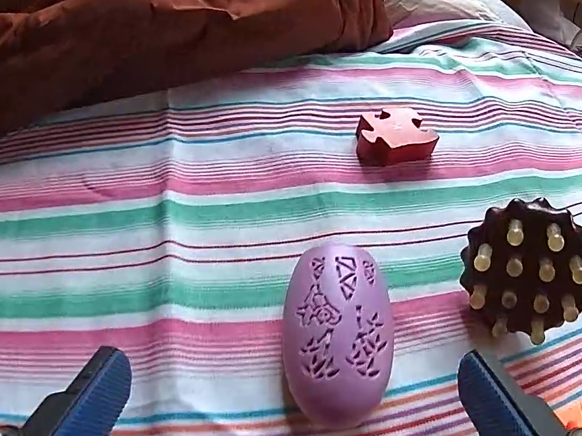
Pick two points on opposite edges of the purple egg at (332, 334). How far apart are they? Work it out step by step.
Actual size ≈ 4.2 cm
Opposite edges: (281, 334), (394, 334)
Size in pixels = 394 - 281 = 113 px
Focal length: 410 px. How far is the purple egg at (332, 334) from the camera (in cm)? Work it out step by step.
Depth = focal length × actual size / size in pixels = 410 × 4.2 / 113 = 15.2 cm
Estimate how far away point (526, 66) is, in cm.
32.7
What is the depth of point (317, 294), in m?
0.15
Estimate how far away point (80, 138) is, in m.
0.22
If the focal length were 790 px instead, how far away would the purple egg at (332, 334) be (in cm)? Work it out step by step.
Depth = focal length × actual size / size in pixels = 790 × 4.2 / 113 = 29.4 cm
